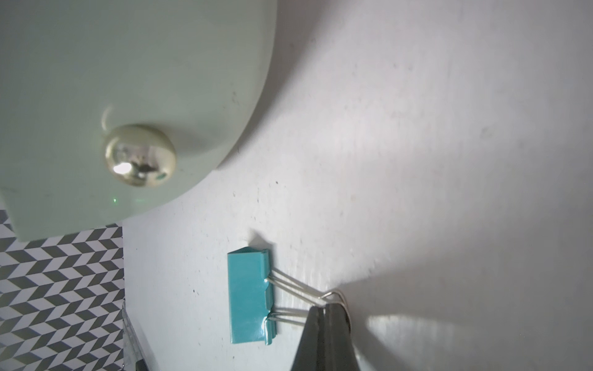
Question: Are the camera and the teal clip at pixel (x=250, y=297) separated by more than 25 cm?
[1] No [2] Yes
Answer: 1

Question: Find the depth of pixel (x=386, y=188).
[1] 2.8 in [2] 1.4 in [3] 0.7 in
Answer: 1

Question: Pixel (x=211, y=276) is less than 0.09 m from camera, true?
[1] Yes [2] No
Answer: 2

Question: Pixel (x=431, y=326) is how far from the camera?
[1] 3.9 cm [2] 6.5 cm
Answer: 2

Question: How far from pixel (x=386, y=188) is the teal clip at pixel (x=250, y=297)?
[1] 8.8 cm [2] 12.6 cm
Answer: 1

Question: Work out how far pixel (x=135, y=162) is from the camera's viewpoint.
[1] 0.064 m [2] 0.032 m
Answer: 1

